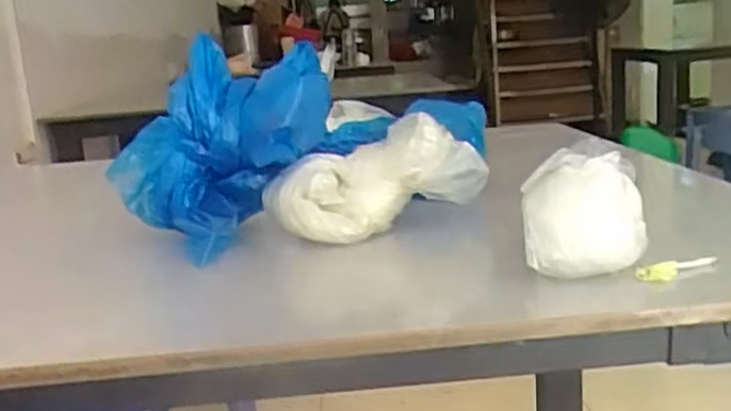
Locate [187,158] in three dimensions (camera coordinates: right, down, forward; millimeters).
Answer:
(-121, -32, 523)

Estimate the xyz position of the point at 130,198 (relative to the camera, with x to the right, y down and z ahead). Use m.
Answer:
(-0.162, -0.005, 0.530)

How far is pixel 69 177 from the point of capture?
1439 mm

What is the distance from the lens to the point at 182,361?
0.347 meters

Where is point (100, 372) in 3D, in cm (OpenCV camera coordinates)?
(-11.8, 7.4, 34.3)

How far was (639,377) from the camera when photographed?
1.938m

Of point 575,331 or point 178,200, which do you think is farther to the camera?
point 178,200

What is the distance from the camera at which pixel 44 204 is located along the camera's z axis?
1394 millimetres

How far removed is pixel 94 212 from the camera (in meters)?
1.429

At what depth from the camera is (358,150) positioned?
1.761 ft

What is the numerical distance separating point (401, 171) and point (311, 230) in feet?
0.237

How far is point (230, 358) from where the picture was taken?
34.6 centimetres

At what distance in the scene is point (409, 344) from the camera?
349 mm

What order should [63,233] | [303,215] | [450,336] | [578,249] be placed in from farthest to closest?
1. [63,233]
2. [303,215]
3. [578,249]
4. [450,336]

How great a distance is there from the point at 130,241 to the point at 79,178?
18.7cm

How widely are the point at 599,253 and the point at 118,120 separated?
1.656m

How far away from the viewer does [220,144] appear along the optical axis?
20.08 inches

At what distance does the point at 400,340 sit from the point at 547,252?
0.305ft

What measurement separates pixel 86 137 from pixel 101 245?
0.610 meters

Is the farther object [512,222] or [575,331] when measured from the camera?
[512,222]

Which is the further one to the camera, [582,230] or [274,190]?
[274,190]

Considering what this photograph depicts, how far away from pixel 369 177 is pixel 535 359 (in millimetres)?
167

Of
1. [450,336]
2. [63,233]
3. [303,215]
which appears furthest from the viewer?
[63,233]
